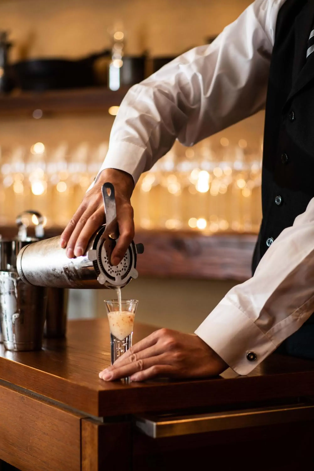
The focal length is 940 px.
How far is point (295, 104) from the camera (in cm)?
166.4
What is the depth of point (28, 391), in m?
1.49
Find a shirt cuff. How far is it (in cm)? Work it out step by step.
Position in the image: (235, 338)
Opposite edges: (210, 314), (261, 361)
Span in the image = √((261 - 210)² + (361 - 314)²) = 69 px
Real span ≈ 10.5 cm
Depth = focal length × real span / span in the image = 940 × 10.5 / 69 = 143.0 cm
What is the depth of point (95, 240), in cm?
144.1
